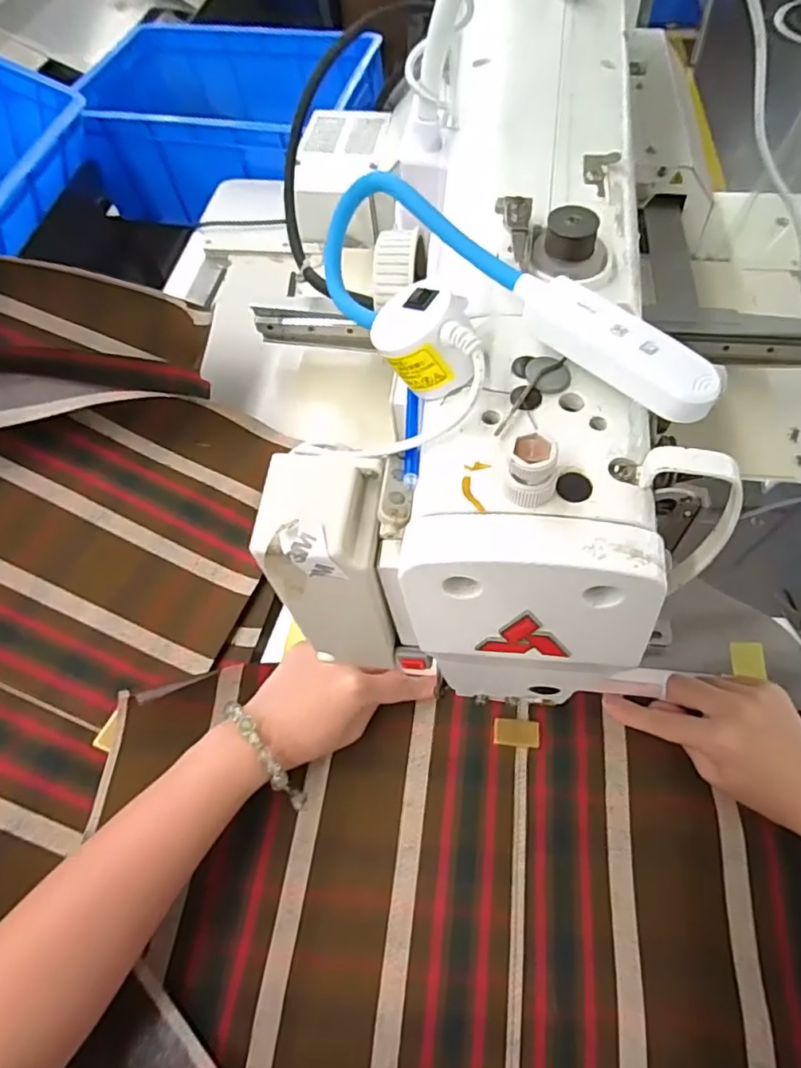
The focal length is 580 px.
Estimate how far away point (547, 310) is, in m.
0.207
